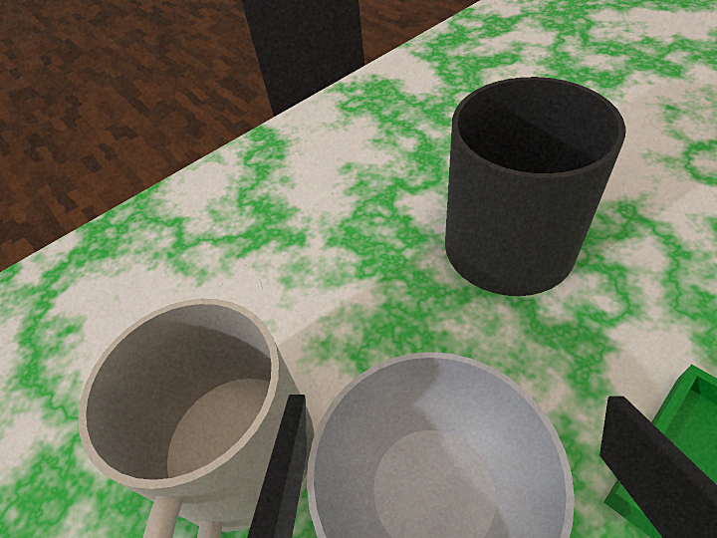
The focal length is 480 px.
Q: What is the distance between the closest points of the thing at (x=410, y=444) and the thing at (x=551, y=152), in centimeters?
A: about 7 centimetres
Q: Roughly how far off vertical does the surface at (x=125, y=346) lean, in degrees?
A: about 0 degrees
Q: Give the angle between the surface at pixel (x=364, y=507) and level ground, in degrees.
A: about 39 degrees
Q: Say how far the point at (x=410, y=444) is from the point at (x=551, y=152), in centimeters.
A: about 19 centimetres
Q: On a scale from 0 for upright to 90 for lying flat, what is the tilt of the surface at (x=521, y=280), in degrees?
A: about 0 degrees
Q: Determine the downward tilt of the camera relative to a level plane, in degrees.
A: about 52 degrees
